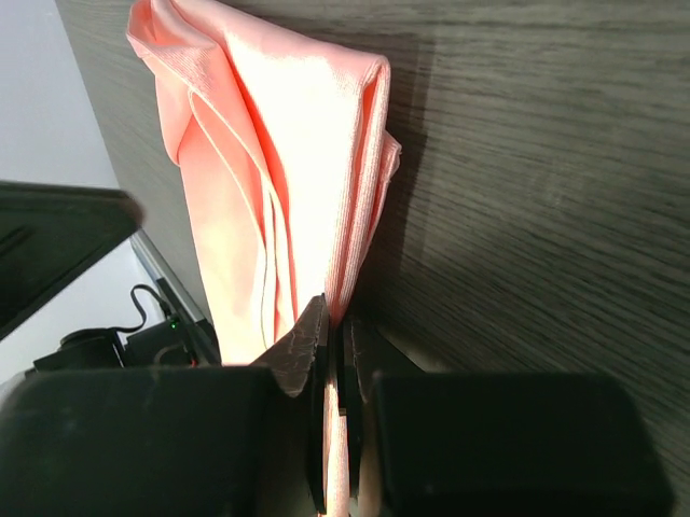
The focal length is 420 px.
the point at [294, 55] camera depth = 12 cm
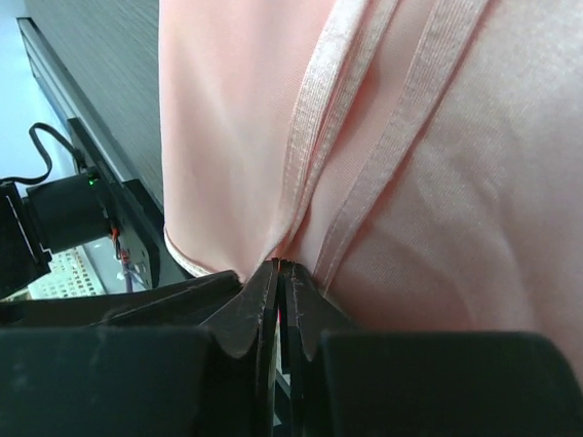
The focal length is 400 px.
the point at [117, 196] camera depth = 34 cm
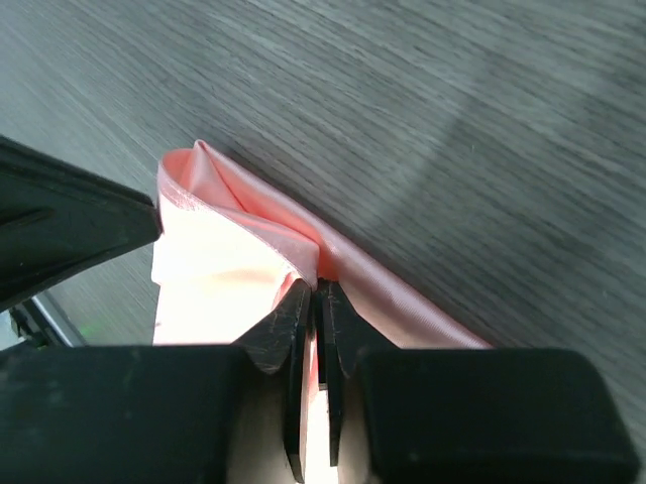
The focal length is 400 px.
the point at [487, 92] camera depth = 10 cm
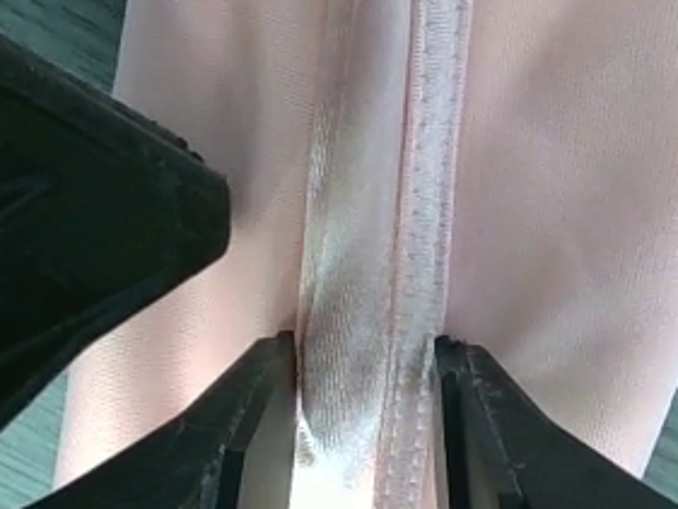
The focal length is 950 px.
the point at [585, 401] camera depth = 15 cm
